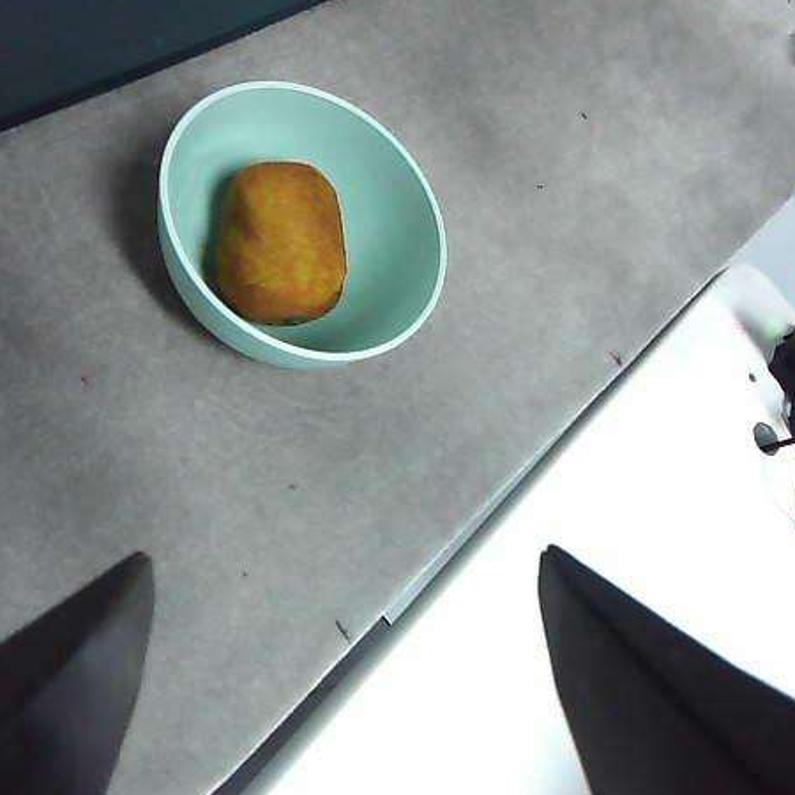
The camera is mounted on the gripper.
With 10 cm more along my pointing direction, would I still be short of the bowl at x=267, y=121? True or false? True.
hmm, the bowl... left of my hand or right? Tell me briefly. Left for the bowl.
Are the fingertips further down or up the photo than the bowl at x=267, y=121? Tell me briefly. The fingertips are further down in the photo.
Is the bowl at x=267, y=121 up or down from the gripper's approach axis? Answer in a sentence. It's up.
